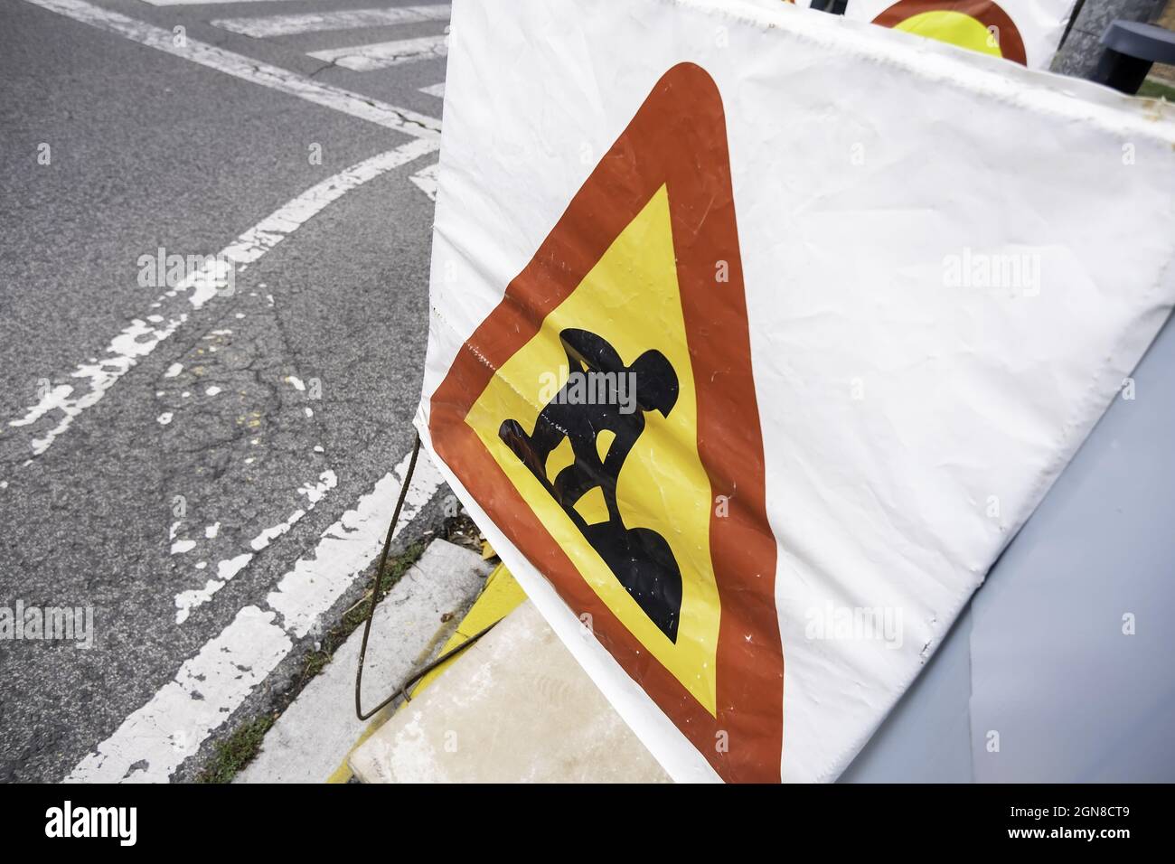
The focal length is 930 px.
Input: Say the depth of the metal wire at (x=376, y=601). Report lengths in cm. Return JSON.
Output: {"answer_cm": 115}
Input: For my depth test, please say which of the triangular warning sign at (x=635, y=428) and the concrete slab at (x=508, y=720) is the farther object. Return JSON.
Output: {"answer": "concrete slab"}
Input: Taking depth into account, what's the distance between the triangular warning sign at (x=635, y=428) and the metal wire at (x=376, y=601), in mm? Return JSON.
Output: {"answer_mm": 515}
